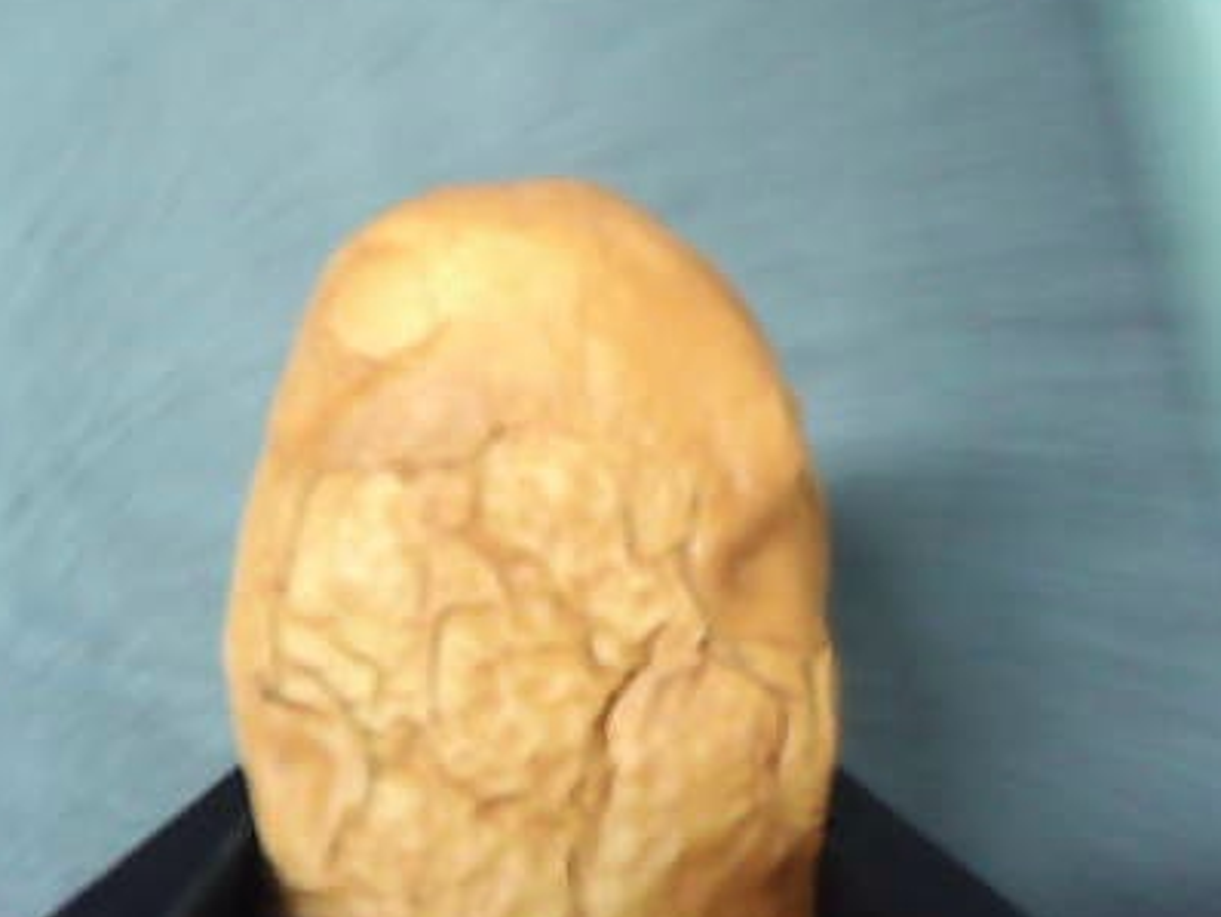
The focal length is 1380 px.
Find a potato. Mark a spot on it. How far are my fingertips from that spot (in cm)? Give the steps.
Where the fingertips would meet: pixel (535, 797), depth ≈ 12.3 cm
Potato: pixel (532, 660), depth ≈ 9.0 cm
Ahead = object depth − fingertip depth = 9.0 − 12.3 = -3.3 cm
Right of the fingertips ≈ 0.0 cm
Down from the fingertips ≈ -1.7 cm
Straight-line distance = √(ahead² + right² + down²) = √((-3.3)² + 0.0² + (-1.7)²) = 3.7 cm
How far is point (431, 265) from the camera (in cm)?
10.0
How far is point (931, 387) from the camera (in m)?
0.21
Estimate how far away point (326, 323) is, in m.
0.10
